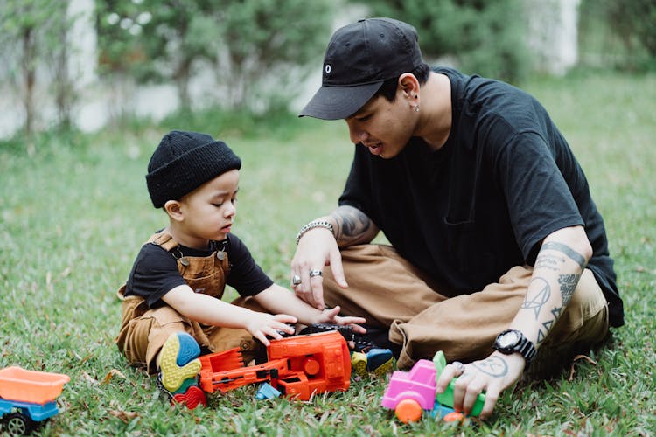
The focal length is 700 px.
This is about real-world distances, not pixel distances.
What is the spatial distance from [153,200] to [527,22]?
12724mm

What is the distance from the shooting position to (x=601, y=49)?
1409cm

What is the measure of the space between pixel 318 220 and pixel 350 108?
66 centimetres

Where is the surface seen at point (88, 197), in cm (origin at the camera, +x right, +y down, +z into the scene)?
(-205, -18, 602)

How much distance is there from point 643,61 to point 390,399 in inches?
498

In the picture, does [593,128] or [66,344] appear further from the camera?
[593,128]

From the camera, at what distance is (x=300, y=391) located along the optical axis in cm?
256

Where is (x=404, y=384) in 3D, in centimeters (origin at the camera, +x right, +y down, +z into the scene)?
(25, 54, 229)

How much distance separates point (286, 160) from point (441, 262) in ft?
16.2

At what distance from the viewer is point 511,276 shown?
2.63 m

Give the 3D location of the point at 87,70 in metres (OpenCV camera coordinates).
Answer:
(-2.81, -1.73, 8.21)

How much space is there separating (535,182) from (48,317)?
2.41 metres

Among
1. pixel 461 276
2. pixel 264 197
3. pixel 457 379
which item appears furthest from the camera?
pixel 264 197

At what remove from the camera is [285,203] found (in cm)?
614

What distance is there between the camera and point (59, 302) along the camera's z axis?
3.70 m

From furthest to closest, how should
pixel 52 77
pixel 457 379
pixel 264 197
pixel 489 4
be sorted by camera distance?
pixel 489 4 → pixel 52 77 → pixel 264 197 → pixel 457 379

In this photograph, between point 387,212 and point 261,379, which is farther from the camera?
point 387,212

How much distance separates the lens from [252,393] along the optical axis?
2.61 metres

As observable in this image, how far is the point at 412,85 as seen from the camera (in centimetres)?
268

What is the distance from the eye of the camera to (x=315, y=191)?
6.59 meters

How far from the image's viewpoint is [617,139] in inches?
324

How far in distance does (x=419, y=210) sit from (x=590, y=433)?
3.82 ft

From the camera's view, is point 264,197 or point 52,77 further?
point 52,77
